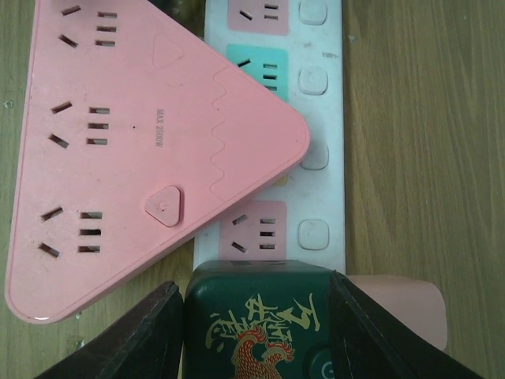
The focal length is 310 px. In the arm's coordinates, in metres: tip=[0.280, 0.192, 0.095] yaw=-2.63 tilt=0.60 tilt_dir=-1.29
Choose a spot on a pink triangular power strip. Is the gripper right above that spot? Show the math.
Pink triangular power strip: at (150, 134)
Spot straight below the gripper: (255, 296)
Offset right in the image ≈ -0.037 m
Offset up in the image ≈ 0.059 m
Image right, in the arm's axes = (cos(yaw), sin(yaw)) = (cos(-2.63), sin(-2.63)) = (-0.872, -0.490)
Image up, in the arm's axes = (-sin(yaw), cos(yaw)) = (0.490, -0.872)
Move = offset right × image right + offset up × image up = -0.037 × (-0.872, -0.490) + 0.059 × (0.490, -0.872) = (0.061, -0.033) m
New position = tip + move = (0.280, 0.192) + (0.061, -0.033) = (0.341, 0.159) m
Length of the move = √(0.061² + (-0.033)²) = 0.069 m
Lined up (within 0.02 m)? 0.069 ≥ 0.02, so no
